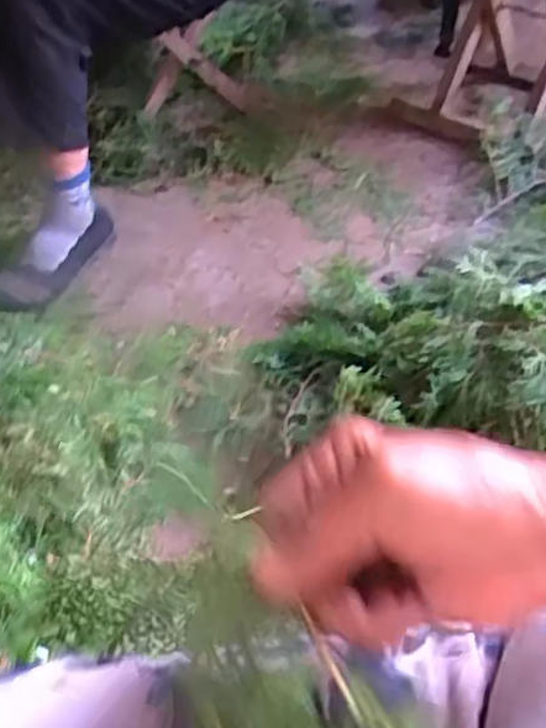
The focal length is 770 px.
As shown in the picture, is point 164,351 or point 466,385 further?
point 164,351

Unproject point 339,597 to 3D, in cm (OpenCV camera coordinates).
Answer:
(2.2, 7.9, 26.0)

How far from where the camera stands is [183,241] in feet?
3.788

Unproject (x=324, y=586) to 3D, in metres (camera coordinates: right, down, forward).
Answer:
(0.017, 0.076, 0.260)

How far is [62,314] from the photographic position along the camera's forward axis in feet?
3.257

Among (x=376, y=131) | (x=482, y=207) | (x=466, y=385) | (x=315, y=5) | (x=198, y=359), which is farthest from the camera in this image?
(x=315, y=5)

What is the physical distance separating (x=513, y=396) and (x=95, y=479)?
16.84 inches

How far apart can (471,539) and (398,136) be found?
3.653 ft

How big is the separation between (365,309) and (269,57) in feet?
2.075

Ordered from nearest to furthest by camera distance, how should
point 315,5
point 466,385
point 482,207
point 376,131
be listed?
point 466,385 → point 482,207 → point 376,131 → point 315,5

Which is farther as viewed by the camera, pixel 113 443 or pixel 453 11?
pixel 453 11

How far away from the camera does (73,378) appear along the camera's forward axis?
90.6 centimetres

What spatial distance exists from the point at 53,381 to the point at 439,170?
690mm

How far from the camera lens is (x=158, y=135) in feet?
4.087

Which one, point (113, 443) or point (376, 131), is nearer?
point (113, 443)

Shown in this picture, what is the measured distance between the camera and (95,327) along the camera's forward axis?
3.237ft

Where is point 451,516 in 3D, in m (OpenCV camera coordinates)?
(0.058, 0.051, 0.258)

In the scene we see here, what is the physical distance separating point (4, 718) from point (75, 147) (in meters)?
0.800

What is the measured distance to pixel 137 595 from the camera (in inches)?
30.01

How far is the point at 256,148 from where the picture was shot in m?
1.278

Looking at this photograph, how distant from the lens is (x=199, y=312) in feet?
3.328

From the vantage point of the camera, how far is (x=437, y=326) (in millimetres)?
828

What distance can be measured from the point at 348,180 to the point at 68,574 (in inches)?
28.54
